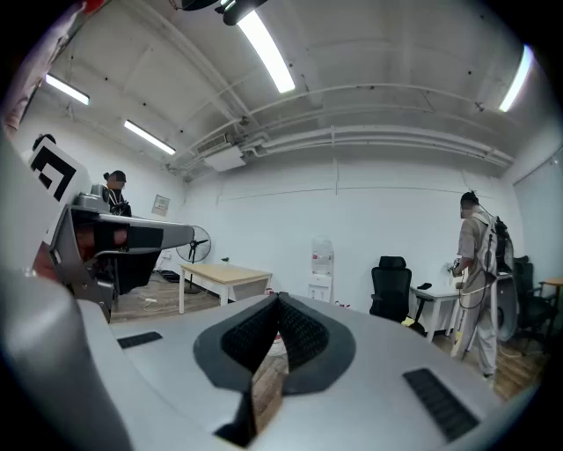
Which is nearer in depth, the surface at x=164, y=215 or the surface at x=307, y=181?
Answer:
the surface at x=307, y=181
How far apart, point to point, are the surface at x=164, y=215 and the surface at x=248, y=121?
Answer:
around 10.7 ft
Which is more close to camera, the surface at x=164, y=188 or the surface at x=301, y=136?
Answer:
the surface at x=301, y=136
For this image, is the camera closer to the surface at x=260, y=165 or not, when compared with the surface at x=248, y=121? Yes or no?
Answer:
no
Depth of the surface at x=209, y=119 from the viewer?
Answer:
around 6.2 ft
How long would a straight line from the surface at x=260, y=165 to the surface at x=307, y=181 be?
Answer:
around 3.7 ft
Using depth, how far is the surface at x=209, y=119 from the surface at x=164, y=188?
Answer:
around 7.7 ft
